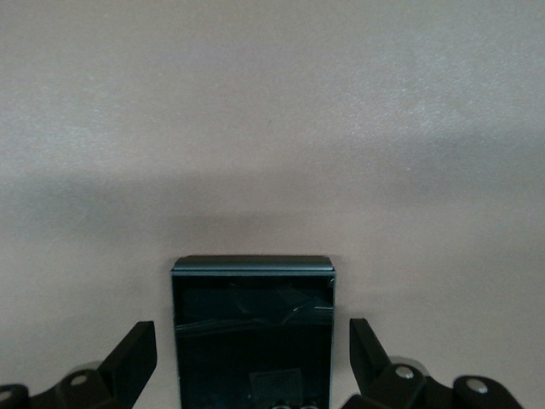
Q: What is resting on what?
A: A black, shiny phone-like object is resting on a plain pale grey surface.
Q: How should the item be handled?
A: Grip it gently by its side edges, since its shiny face could get scratched or slip.
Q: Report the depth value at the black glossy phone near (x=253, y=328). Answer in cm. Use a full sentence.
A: The black glossy phone near (x=253, y=328) is at a depth of 14.9cm.
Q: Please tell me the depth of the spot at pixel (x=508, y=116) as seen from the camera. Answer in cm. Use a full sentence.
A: The depth of the spot at pixel (x=508, y=116) is 14.9cm.
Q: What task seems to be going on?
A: The gripper seems to be lining up to grasp a dark, glossy rectangular object.
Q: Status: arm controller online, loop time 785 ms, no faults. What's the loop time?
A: 785 ms
